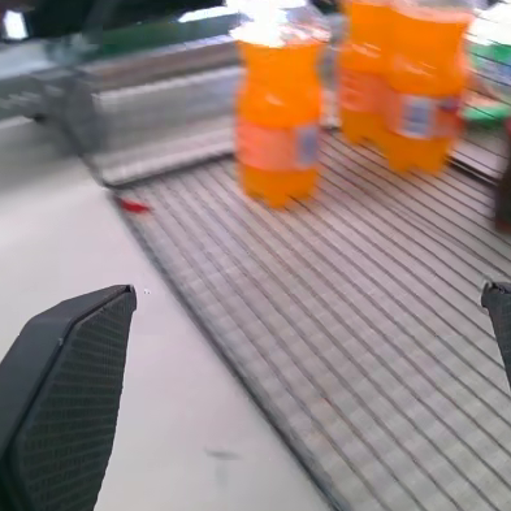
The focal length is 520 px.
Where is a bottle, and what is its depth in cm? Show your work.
Position in the image: (282, 35)
Edge pixels: (242, 84), (319, 84)
Size in pixels = 319 − 242 = 77 px
Physical size ≈ 5.1 cm
Distance = focal length × physical size / size in pixels = 520 × 5.1 / 77 = 34.4 cm
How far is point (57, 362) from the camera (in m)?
0.069
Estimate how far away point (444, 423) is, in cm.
24.6
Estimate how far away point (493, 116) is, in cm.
46.3
